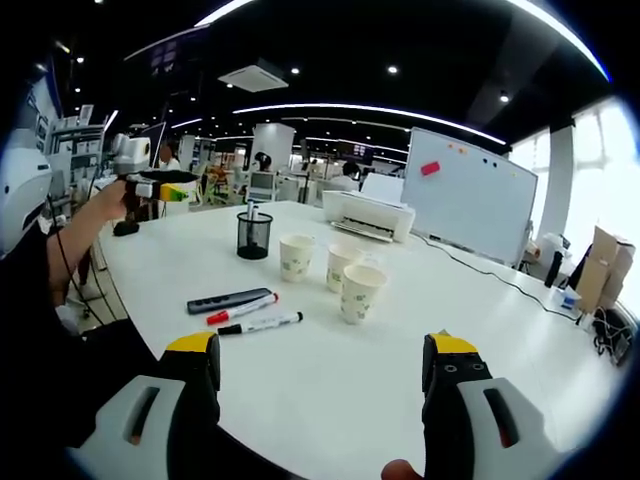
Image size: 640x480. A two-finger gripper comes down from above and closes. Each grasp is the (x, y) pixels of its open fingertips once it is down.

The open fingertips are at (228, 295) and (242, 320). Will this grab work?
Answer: Yes

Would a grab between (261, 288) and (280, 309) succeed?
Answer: No

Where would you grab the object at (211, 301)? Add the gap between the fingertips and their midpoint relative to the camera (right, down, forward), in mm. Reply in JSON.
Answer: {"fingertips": [[225, 293], [248, 321]], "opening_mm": 86, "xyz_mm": [-140, 104, 311]}

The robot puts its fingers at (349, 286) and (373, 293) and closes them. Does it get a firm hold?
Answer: No

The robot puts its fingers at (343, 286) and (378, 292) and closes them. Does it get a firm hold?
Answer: No

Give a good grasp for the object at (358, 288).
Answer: [[335, 282], [387, 296]]

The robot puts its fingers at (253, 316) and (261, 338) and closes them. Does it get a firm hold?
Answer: Yes

